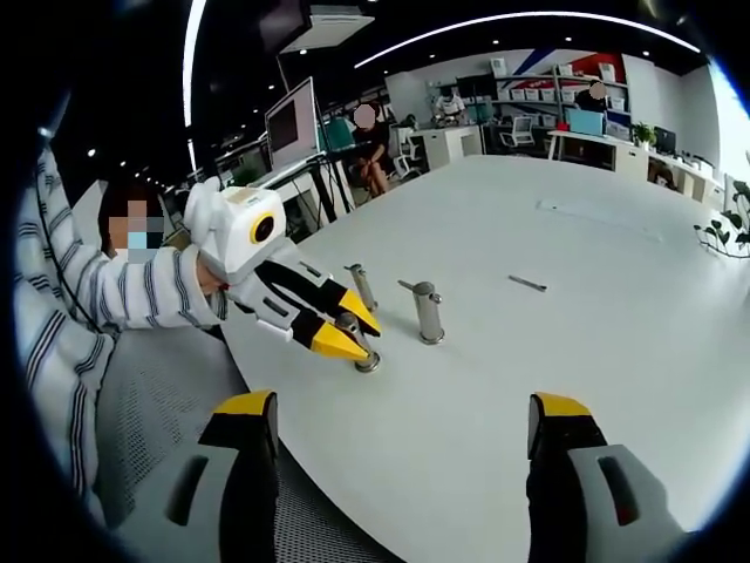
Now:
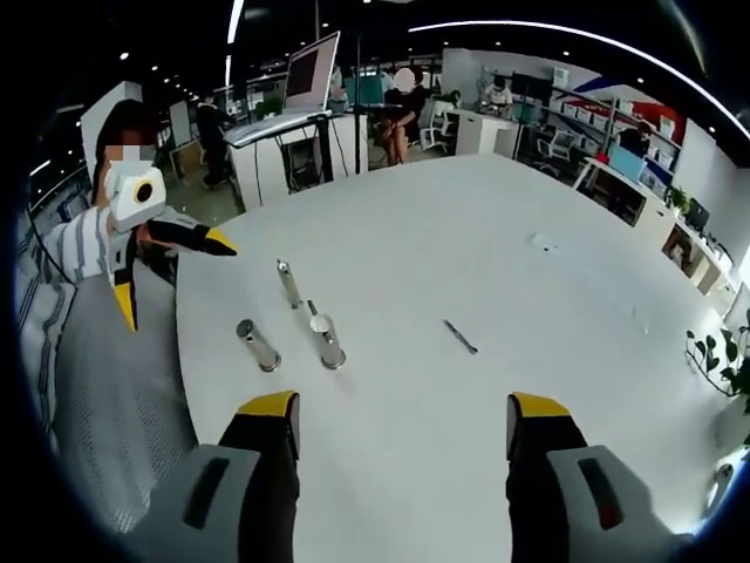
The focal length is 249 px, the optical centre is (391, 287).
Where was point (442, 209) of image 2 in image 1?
[456, 205]
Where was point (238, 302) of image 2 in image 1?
hidden
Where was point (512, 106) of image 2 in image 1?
[466, 110]
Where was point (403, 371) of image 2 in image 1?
[498, 322]
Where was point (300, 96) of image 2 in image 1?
[288, 147]
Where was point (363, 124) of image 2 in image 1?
[341, 170]
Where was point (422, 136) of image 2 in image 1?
[397, 165]
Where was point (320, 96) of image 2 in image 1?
[310, 140]
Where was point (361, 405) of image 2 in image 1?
[477, 361]
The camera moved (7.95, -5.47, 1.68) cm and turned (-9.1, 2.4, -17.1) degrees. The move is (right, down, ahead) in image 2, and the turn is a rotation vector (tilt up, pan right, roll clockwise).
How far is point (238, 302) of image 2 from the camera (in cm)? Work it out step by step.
Match in image 1: hidden, so can't triangulate
Estimated depth ~ 29.0 cm
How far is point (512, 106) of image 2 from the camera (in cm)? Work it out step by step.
Match in image 1: (466, 110)
Lens distortion: too large to triangulate
Estimated depth ~ 293.0 cm
